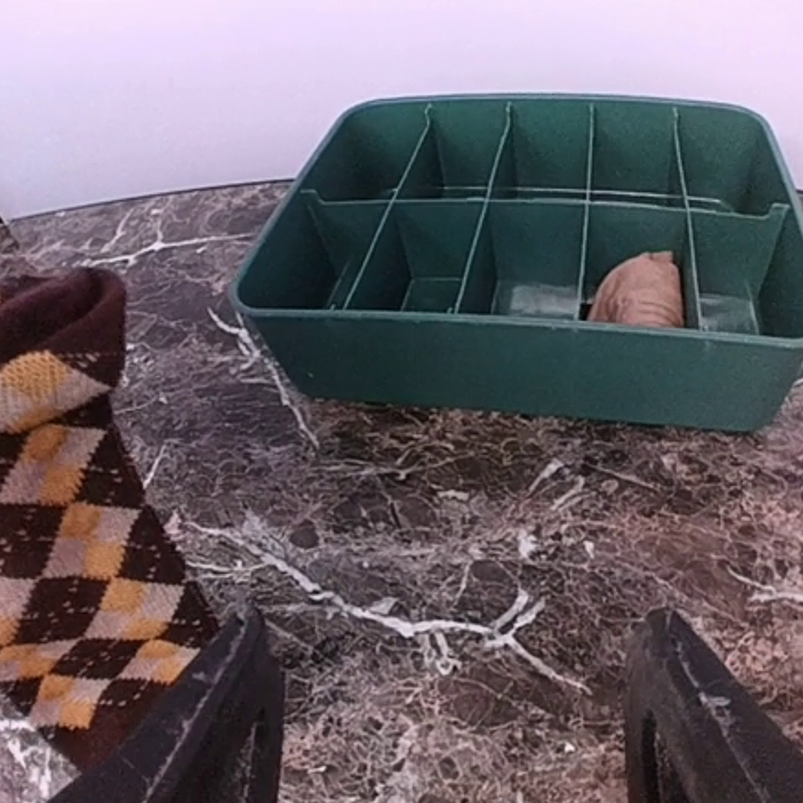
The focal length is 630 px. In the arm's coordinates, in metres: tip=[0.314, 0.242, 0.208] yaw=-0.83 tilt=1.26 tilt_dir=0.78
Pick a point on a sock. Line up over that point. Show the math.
Sock: at (21, 538)
Where the gripper would land: (507, 780)
Gap right in the image ≈ -0.121 m
Gap up in the image ≈ 0.035 m
Image right, in the arm's axes = (cos(yaw), sin(yaw)) = (cos(-0.83), sin(-0.83)) = (0.675, -0.738)
Image up, in the arm's axes = (-sin(yaw), cos(yaw)) = (0.738, 0.675)
Move = gap right * image right + gap up * image up = -0.121 * (0.675, -0.738) + 0.035 * (0.738, 0.675) = (-0.056, 0.113) m
Goal = tip + move = (0.314, 0.242) + (-0.056, 0.113) = (0.258, 0.355) m
Length of the move = sqrt((-0.056)^2 + 0.113^2) = 0.126 m
Lined up before moving (within 0.02 m)? 0.126 >= 0.02, so no
